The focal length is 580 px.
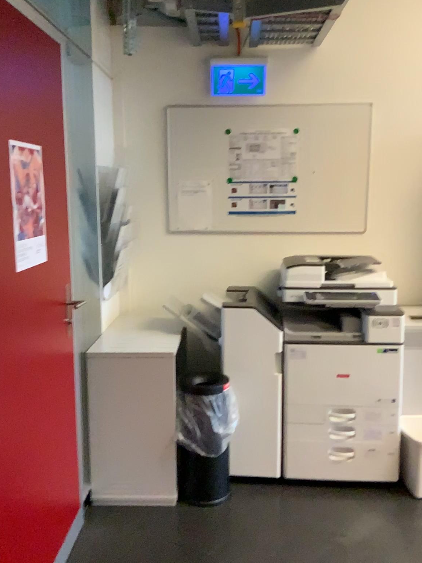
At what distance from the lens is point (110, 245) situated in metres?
3.07

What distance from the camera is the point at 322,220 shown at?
347 centimetres

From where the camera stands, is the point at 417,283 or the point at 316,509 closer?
the point at 316,509

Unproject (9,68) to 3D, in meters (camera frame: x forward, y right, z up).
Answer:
(1.79, -0.62, 0.66)

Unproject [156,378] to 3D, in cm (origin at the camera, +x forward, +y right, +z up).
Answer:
(274, -26, -46)

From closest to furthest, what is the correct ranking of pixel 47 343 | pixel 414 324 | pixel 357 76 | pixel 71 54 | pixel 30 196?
1. pixel 30 196
2. pixel 47 343
3. pixel 71 54
4. pixel 414 324
5. pixel 357 76

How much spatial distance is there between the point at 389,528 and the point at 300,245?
162 cm

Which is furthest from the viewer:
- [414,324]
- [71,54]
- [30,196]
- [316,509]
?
[414,324]

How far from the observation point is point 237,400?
2.96 meters

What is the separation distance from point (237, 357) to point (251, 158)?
3.99 ft

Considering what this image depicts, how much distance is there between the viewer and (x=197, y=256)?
3.53 m

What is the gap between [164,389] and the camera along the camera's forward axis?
9.04ft

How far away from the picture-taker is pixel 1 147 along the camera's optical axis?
1.73m

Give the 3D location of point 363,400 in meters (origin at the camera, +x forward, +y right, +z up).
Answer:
(2.93, 0.77, -0.60)

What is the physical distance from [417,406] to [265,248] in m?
1.24

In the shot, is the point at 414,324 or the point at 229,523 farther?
the point at 414,324

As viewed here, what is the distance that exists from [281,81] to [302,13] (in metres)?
0.88

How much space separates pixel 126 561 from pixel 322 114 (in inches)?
100

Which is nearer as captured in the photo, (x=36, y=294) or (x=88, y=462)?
(x=36, y=294)

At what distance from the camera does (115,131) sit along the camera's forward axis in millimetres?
3161

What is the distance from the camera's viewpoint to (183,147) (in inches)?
135

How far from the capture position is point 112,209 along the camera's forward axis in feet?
10.1

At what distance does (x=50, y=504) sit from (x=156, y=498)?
0.71 m
